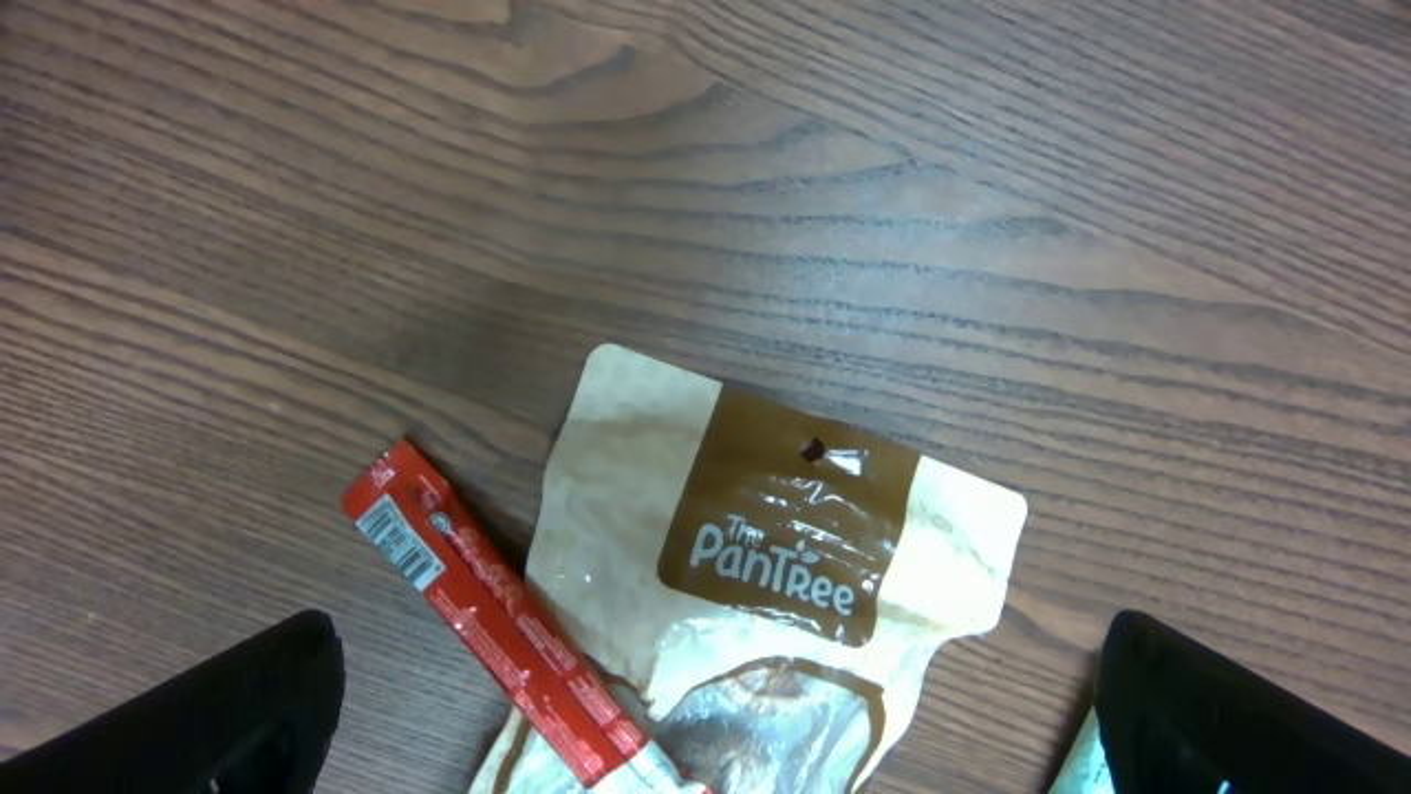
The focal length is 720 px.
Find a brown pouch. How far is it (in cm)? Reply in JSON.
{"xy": [796, 541], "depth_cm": 22.1}
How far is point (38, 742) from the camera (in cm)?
25.1
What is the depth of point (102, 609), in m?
0.24
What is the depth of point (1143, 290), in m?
0.23
